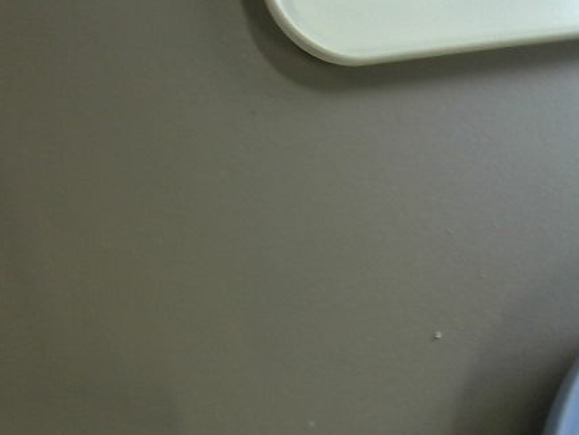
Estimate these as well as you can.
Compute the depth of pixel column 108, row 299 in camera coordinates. 21.4 cm
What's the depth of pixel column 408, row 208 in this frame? 26.1 cm
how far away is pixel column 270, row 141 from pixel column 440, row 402 12.3 cm
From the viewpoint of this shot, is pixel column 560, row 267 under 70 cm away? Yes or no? Yes
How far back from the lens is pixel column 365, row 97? 26.6 cm
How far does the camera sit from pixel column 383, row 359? 24.2 cm
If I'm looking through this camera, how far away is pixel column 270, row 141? 24.8 cm
